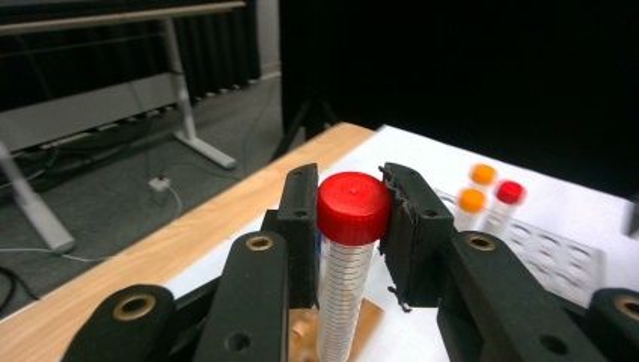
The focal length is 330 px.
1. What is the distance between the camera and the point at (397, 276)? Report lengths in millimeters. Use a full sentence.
The camera sees the point at (397, 276) at a depth of 85 mm.
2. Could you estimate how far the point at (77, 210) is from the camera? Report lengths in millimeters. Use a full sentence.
The estimated depth of the point at (77, 210) from the camera is 1326 mm.
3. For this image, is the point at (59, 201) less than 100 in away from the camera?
yes
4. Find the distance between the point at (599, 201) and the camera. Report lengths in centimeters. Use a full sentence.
The range from the camera to the point at (599, 201) is 46.7 cm.
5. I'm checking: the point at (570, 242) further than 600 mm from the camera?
no
